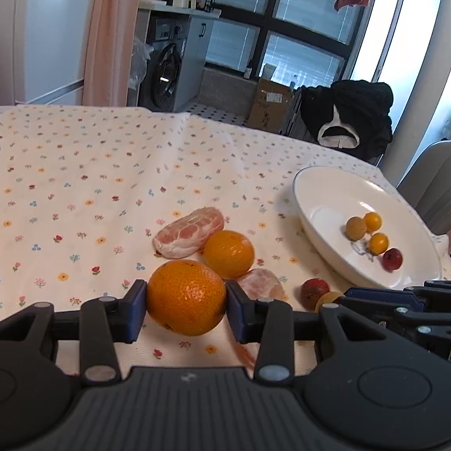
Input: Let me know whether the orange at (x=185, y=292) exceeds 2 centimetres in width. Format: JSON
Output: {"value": true}
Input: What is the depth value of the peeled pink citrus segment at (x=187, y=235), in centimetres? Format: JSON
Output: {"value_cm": 23.2}
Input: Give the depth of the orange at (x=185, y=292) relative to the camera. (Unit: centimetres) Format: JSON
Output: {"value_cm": 12.9}
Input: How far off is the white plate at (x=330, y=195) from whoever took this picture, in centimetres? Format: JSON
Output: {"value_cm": 33.6}
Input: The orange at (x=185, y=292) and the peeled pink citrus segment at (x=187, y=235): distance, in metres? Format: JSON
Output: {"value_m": 0.106}
